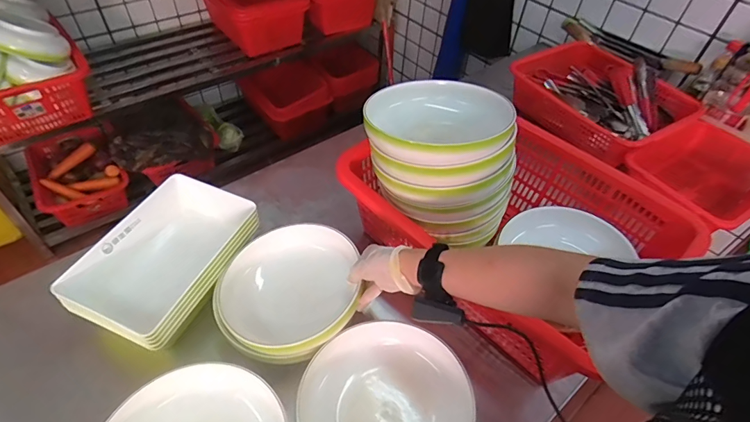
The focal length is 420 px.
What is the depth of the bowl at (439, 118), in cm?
72.3
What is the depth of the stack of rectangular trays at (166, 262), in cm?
76.1
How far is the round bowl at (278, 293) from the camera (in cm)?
73.6
